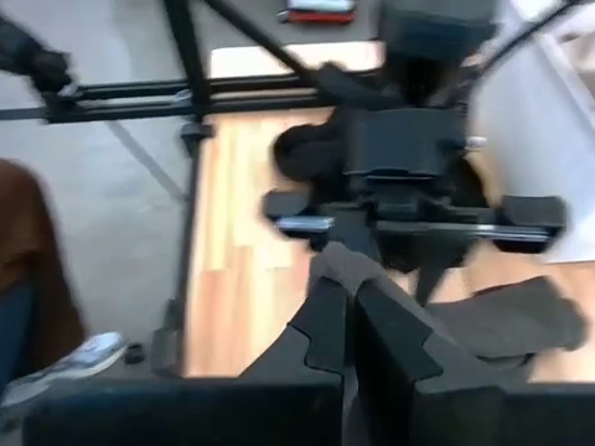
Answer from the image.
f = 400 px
**What's farther from the viewpoint: the spot at x=184, y=34 or the spot at x=311, y=26?
(A) the spot at x=184, y=34
(B) the spot at x=311, y=26**
(B) the spot at x=311, y=26

**Where along the depth axis is the spot at x=171, y=82, counting from the camera?
(A) 1.380 m
(B) 0.725 m**
(B) 0.725 m

**What depth does the camera see the spot at x=381, y=166 at?
(A) 0.542 m
(B) 0.840 m
(C) 0.349 m
(D) 0.225 m**
(D) 0.225 m

**Can you tell how far the spot at x=316, y=24 is from the camera?
(A) 1.149 m
(B) 2.051 m
(C) 3.660 m
(D) 6.531 m**
(B) 2.051 m

